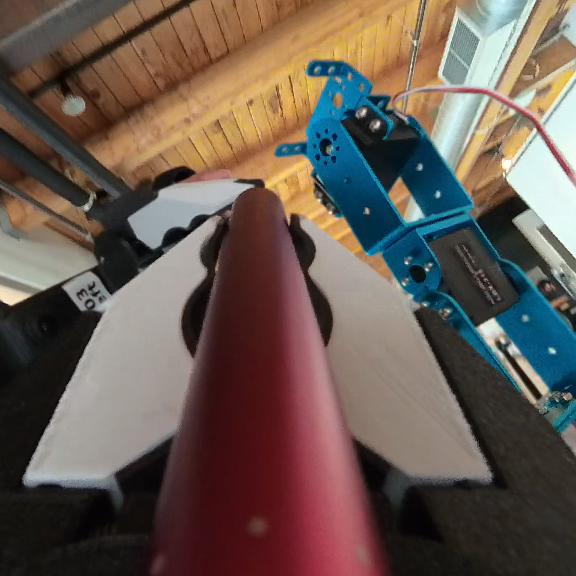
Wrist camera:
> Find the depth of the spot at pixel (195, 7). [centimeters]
Looks like 239.8 cm.
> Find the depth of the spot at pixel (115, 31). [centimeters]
Looks like 226.8 cm.
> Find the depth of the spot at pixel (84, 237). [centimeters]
Looks like 370.1 cm.
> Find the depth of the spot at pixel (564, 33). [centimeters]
Looks like 490.8 cm.
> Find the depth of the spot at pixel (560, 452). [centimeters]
Looks like 7.0 cm.
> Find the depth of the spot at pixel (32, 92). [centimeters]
Looks like 230.1 cm.
